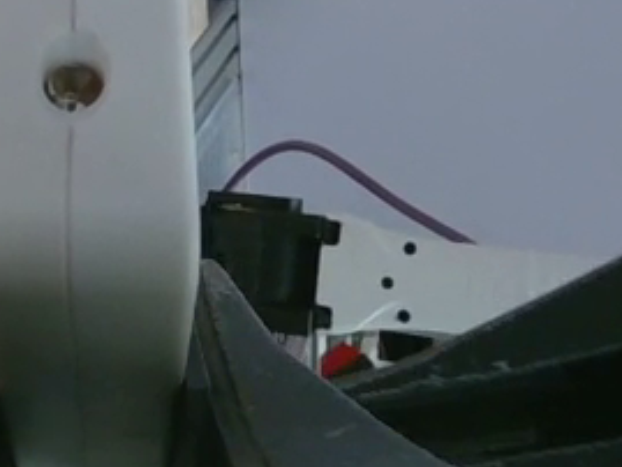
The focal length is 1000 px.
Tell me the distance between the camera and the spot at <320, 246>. roughly 21.9 inches
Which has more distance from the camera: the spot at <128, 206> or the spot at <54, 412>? the spot at <54, 412>
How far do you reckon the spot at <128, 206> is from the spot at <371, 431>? roughly 1.3 inches
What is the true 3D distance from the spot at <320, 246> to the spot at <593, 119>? roughly 15.0 inches
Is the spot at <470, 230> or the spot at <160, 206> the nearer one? the spot at <160, 206>
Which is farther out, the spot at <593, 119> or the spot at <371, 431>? the spot at <593, 119>
